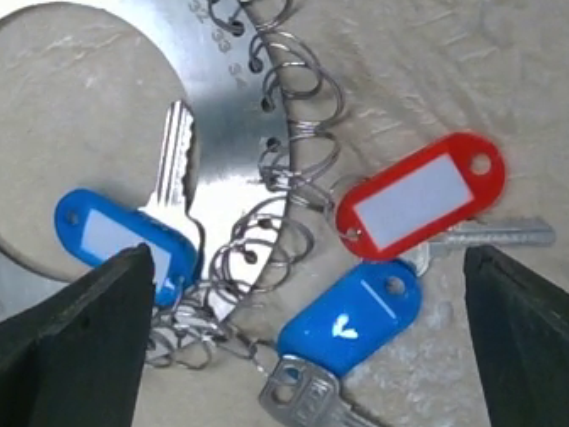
Question: If you convert top-origin pixel y to y-up coordinates using y' = height - y, which has the smaller y', the blue tag near (361, 312) or the red-tagged key near (441, 185)?
Answer: the blue tag

Question: Suppose the image is rotated 180 degrees. Which of the red-tagged key near (441, 185) or the blue tag near (361, 312) would end up nearer the top edge?
Answer: the blue tag

Question: Taking max over x of the image's centre point and the red-tagged key near (441, 185), which would be picked, the object or the centre?
Answer: the object

